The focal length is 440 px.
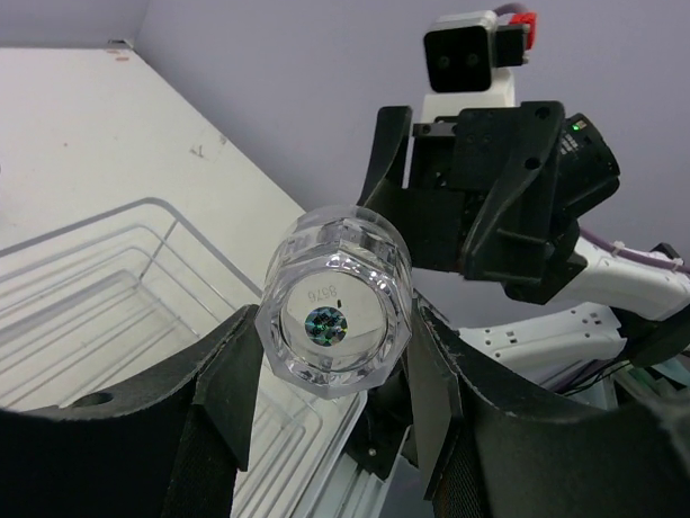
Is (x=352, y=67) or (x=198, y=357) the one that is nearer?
(x=198, y=357)

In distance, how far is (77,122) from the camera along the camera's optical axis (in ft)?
2.04

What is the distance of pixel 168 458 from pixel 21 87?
0.72m

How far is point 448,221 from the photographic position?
26.7cm

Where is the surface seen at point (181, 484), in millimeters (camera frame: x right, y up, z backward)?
(-30, -41, -80)

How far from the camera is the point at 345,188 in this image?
2.695 ft

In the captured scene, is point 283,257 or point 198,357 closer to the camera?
point 198,357

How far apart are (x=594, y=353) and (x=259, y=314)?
49.2 centimetres

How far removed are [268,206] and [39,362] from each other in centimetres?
43.0

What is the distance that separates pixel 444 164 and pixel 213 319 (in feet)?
1.20

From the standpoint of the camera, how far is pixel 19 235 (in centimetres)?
46.5

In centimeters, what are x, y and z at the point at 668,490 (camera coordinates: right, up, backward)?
(2.6, -1.8, -3.4)

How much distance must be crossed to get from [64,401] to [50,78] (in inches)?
19.63

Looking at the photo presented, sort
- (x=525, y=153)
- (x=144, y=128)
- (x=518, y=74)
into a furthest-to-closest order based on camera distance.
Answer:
1. (x=144, y=128)
2. (x=518, y=74)
3. (x=525, y=153)

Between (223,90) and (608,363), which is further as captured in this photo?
(223,90)

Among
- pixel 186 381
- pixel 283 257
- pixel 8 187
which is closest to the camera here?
pixel 186 381

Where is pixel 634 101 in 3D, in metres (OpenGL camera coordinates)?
(0.406, 0.221, -0.602)

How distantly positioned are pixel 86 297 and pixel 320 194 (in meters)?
0.47

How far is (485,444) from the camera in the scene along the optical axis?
0.239 feet

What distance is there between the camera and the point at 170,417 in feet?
0.25

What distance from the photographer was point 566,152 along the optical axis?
12.00 inches

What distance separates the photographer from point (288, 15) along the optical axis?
739 millimetres

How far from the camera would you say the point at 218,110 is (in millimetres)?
857
